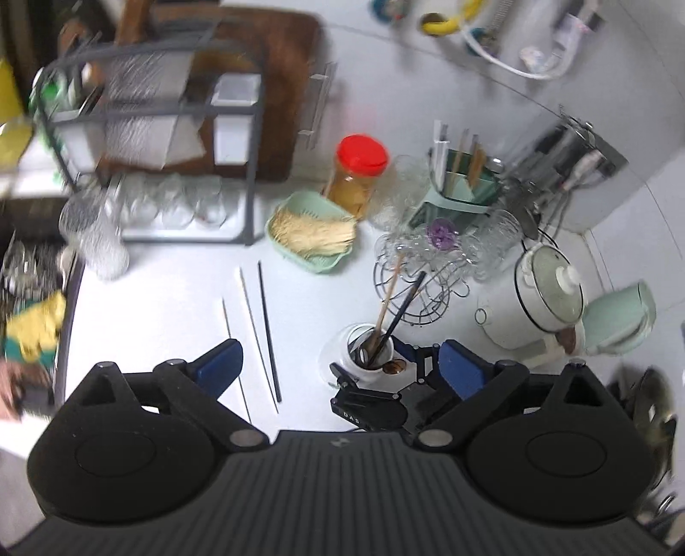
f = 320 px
- Compute the depth of the white utensil jar at column 371, row 353 in camera coordinates. No need to be exact. Reply in plain English.
- Depth: 434 mm.
- Compute the depth of the white counter at column 171, row 300 in camera coordinates. No need to be exact. Reply in plain English.
- Depth: 501 mm.
- Compute the depth of the spot at pixel column 209, row 411 in camera coordinates. No need to be exact. Reply in plain English.
- Depth: 67 mm.
- Compute the depth of the spot at pixel column 301, row 399 in camera coordinates. No need to be exact. Reply in plain English.
- Depth: 493 mm.
- Compute the depth of the spot at pixel column 513, row 172 in camera coordinates. No need to be exact. Reply in plain English.
- Depth: 635 mm.
